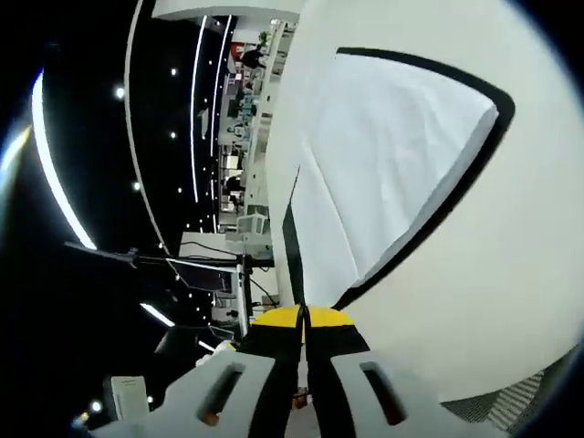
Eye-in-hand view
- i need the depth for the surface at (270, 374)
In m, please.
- ~0.049 meters
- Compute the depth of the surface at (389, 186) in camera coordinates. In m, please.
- ~0.150 meters
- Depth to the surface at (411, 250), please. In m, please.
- ~0.138 meters
